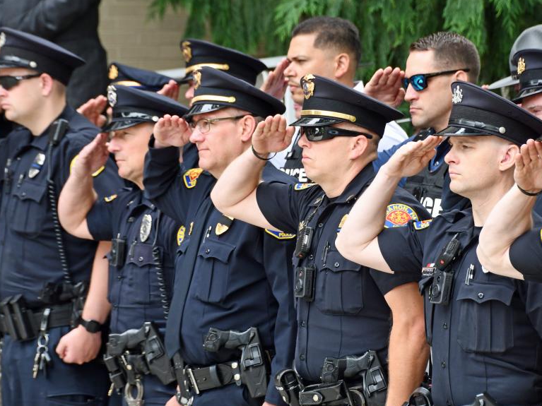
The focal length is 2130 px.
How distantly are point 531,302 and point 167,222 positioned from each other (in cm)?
400

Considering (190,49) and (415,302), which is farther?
(190,49)

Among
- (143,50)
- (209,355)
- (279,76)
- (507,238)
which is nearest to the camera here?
(507,238)

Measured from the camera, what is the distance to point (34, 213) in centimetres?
1203

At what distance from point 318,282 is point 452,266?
1.06 meters

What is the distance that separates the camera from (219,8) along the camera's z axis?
15.8m

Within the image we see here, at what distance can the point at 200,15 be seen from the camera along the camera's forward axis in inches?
624

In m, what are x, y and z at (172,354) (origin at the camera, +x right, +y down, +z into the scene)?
(-0.45, 0.69, 9.72)

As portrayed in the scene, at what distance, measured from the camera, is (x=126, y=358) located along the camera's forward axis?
1065 centimetres

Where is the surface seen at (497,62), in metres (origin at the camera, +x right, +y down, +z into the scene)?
(1.33, -0.83, 12.54)

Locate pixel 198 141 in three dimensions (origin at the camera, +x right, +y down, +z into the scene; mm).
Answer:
(-326, -278, 9643)

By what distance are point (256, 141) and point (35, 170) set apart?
3453 mm

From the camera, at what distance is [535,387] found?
7.08m

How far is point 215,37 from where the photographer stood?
52.5 feet

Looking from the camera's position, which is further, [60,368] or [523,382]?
[60,368]

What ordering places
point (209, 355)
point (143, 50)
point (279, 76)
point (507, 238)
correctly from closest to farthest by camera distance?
point (507, 238)
point (209, 355)
point (279, 76)
point (143, 50)

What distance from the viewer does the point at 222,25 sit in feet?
51.9

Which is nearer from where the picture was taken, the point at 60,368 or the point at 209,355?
the point at 209,355

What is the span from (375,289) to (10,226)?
440 centimetres

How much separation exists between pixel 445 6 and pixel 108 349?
3103mm

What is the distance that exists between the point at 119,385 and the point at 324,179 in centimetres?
276

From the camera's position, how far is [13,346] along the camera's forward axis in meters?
12.0

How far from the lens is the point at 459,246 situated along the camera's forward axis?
24.3ft
